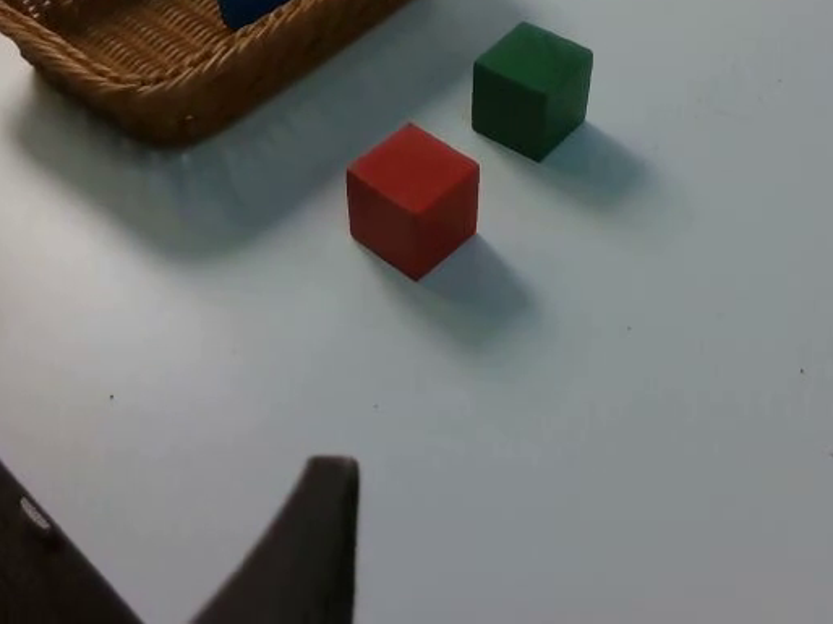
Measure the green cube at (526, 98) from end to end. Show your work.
Actual size ≈ 6.8 cm
Edge pixels: (505, 145), (555, 34)
Size in pixels = √((555 - 505)² + (145 - 34)²) = 122 px
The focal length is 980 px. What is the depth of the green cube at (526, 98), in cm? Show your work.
Depth = focal length · actual size / size in pixels = 980 · 6.8 / 122 = 54.6 cm
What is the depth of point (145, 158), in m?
0.57
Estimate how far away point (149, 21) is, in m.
0.65
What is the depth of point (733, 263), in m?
0.52
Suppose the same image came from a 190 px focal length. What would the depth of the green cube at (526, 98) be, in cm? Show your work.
Depth = focal length · actual size / size in pixels = 190 · 6.8 / 122 = 10.6 cm
